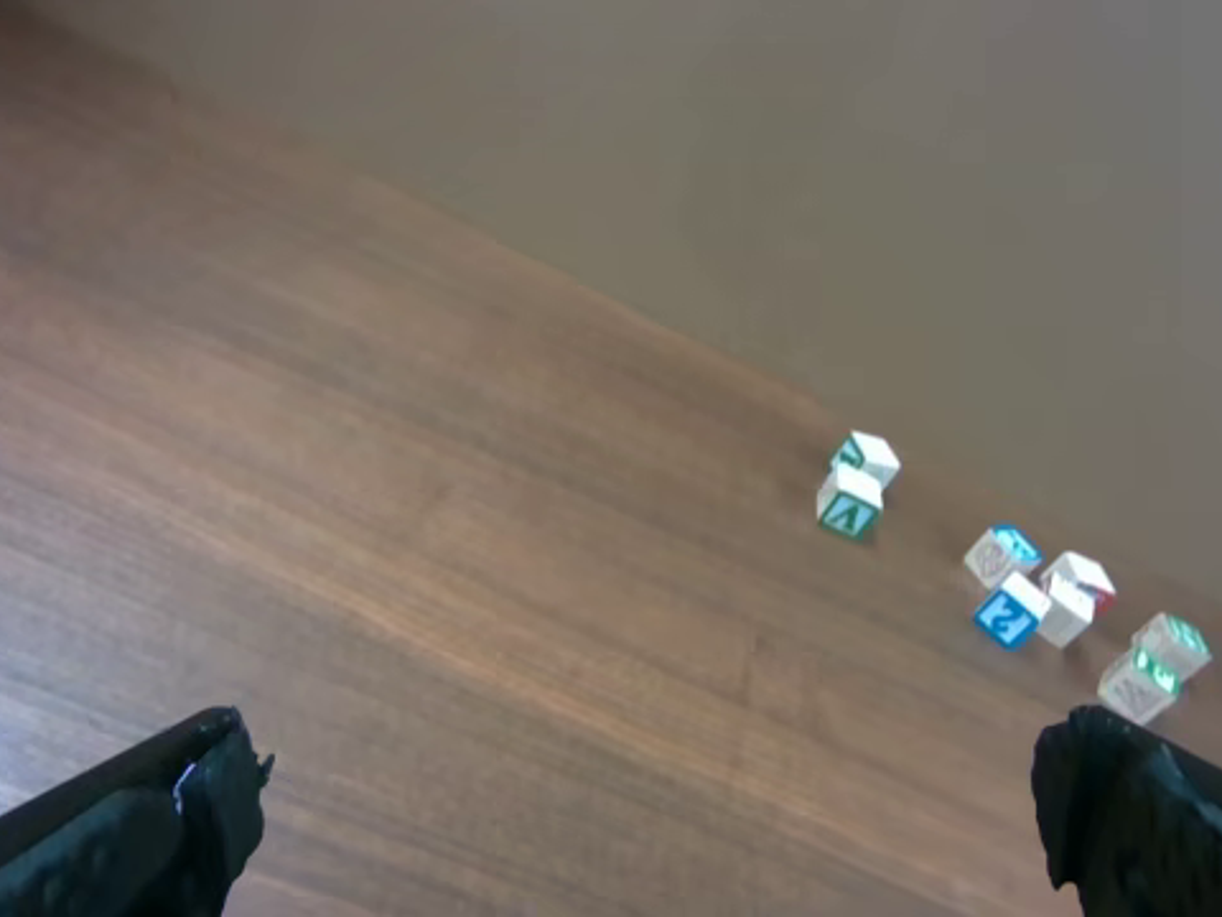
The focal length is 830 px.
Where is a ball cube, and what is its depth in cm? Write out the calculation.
Position in the image: (1001, 556)
Edge pixels: (979, 580), (1024, 535)
Size in the image = √((1024 − 979)² + (580 − 535)²) = 64 px
Actual size ≈ 4.2 cm
Depth = focal length × actual size ÷ size in the image = 830 × 4.2 ÷ 64 = 54.5 cm
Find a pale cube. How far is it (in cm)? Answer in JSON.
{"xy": [1164, 638], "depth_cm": 54.5}
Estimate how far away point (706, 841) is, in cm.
30.6
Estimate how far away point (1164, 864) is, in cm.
7.7
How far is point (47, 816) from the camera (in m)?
0.067
